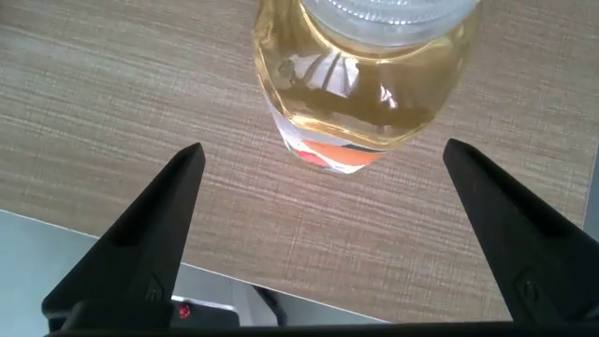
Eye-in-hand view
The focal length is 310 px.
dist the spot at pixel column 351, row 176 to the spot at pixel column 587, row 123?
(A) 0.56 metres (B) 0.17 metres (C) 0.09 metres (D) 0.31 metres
(B)
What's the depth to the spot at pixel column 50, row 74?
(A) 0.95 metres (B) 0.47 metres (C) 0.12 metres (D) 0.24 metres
(D)
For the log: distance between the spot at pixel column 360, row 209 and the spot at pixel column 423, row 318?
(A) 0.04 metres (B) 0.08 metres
(B)
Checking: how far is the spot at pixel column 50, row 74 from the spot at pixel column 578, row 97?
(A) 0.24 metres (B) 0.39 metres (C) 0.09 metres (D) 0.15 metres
(B)
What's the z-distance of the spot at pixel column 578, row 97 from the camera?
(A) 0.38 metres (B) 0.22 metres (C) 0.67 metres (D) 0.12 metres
(B)
